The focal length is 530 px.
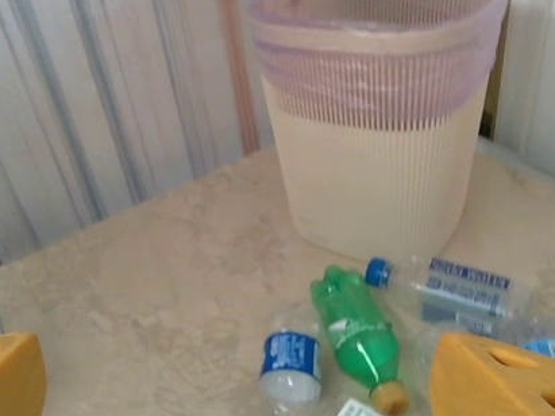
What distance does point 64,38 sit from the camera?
705mm

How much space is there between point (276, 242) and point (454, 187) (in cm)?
23.6

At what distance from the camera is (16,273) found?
722 millimetres

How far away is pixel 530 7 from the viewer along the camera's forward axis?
30.45 inches

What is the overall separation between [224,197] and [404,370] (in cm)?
37.6

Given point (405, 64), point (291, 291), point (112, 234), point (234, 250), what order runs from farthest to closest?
point (112, 234)
point (234, 250)
point (291, 291)
point (405, 64)

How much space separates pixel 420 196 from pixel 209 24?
44.8cm

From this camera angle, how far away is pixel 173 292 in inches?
26.16

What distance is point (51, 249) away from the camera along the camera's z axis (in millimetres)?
756

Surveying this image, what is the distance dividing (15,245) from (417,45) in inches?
26.37

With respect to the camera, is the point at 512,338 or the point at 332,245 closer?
the point at 512,338

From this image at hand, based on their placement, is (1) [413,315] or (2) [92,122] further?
(2) [92,122]

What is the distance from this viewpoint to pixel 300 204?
663 mm

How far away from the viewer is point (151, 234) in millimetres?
759

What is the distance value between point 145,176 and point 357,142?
18.10 inches

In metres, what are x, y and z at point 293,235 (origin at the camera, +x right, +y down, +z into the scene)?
(0.020, 0.036, 0.722)

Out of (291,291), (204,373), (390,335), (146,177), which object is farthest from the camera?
(146,177)

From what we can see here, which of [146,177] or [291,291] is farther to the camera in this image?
[146,177]

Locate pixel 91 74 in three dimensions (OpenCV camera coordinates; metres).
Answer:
(-0.275, -0.196, 0.752)

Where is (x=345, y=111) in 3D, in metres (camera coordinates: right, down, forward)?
(0.065, -0.094, 0.518)

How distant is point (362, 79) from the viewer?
0.486m

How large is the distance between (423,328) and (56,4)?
61.0cm

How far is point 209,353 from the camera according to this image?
587 millimetres
